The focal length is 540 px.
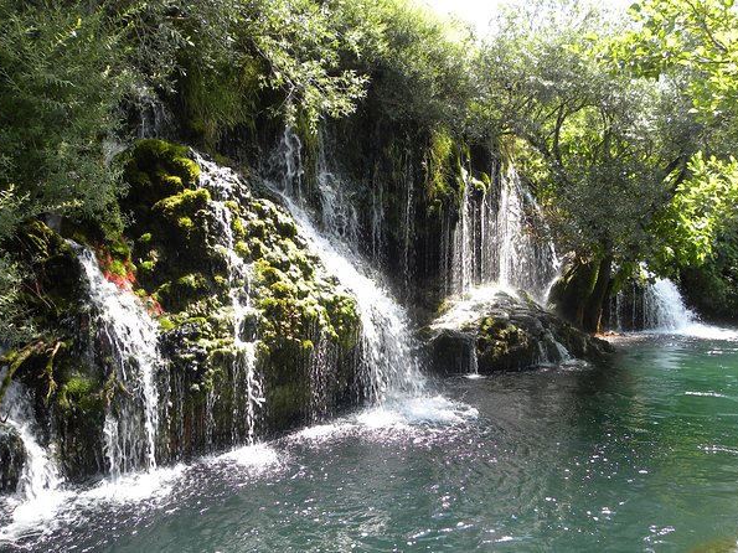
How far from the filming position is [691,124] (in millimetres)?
14320

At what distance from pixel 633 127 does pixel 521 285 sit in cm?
591

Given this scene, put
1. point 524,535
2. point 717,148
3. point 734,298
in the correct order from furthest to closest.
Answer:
point 734,298 → point 717,148 → point 524,535

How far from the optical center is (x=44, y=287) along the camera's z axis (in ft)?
21.4

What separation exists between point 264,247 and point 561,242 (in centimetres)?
997

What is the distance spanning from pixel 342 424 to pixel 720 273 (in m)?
19.9

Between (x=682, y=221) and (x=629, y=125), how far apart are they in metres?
3.02

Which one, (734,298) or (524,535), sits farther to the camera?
(734,298)

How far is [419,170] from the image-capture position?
46.8 feet

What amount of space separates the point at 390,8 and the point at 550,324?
29.8 ft

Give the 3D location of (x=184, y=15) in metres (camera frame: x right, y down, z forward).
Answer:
(-2.95, -4.17, 8.70)

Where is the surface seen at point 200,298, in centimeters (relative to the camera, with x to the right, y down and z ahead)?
(-245, 32, 791)

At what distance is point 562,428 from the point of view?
8809mm

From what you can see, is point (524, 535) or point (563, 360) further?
point (563, 360)

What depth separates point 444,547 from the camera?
17.7 feet

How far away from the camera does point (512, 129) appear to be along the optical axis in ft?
51.9

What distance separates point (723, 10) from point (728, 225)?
15866 millimetres

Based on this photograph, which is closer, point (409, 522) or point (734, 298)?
point (409, 522)

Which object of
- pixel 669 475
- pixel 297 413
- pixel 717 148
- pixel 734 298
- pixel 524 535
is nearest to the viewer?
pixel 524 535

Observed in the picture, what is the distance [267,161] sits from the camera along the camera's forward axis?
1157 centimetres

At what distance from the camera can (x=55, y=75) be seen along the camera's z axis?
221 inches

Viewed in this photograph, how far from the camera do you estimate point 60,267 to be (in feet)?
22.0

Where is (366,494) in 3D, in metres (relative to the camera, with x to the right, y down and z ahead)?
(-0.03, 2.61, 6.49)
